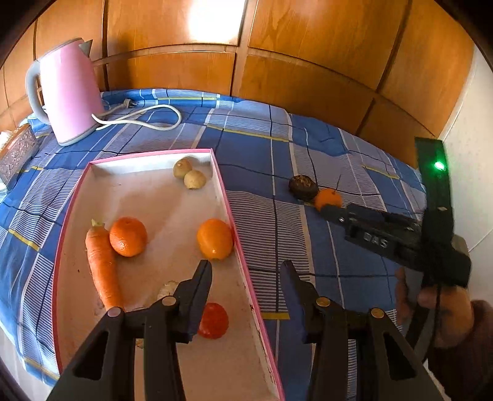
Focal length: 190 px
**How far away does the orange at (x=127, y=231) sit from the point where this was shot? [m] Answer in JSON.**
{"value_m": 0.147}

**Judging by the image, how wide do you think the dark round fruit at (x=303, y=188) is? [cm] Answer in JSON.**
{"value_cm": 4.2}

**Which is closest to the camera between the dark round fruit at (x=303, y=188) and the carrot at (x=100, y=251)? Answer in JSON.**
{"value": "carrot"}

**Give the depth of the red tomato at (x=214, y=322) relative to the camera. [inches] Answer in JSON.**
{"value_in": 5.0}

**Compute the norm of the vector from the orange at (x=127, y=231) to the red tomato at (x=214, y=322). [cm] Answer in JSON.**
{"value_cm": 10.8}

